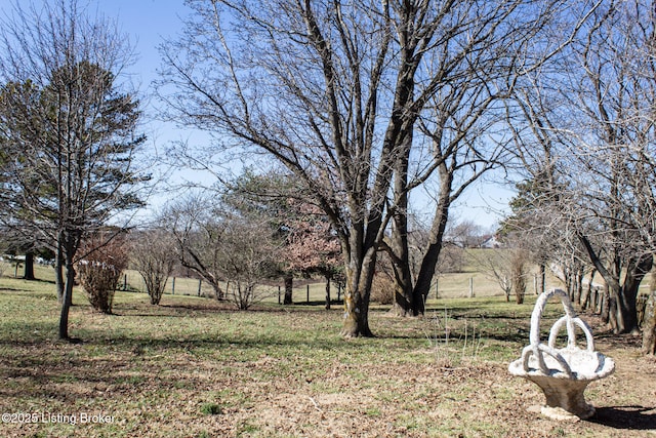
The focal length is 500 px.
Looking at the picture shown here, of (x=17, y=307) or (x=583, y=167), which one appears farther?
(x=17, y=307)

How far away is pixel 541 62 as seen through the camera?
8047mm

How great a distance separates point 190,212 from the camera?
741 inches

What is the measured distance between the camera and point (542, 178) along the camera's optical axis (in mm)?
7934

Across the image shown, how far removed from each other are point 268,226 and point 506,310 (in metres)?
8.72

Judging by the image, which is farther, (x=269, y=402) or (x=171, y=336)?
(x=171, y=336)

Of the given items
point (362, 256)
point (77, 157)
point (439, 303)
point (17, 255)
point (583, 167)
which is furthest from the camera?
point (17, 255)

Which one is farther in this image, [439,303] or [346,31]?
[439,303]

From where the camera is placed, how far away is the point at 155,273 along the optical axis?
1625cm

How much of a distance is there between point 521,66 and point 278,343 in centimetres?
613

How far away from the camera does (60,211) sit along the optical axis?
775 centimetres

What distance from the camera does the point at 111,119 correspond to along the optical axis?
28.9ft

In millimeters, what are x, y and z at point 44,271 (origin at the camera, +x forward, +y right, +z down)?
(36781, -20722, 3822)

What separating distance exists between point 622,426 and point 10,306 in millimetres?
14320

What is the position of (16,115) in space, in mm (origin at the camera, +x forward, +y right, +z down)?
(7980, -4935, -1642)

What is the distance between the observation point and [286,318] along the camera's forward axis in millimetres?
13141

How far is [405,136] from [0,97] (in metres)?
7.28

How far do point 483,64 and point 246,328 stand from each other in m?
6.96

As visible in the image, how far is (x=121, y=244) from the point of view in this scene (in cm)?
1598

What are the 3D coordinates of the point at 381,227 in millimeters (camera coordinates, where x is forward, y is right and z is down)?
(9250, 989, 151)

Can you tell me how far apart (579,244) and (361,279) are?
5784mm

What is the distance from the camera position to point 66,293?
323 inches

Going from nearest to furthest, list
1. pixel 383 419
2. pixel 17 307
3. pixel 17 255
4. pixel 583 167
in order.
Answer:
pixel 383 419
pixel 583 167
pixel 17 307
pixel 17 255
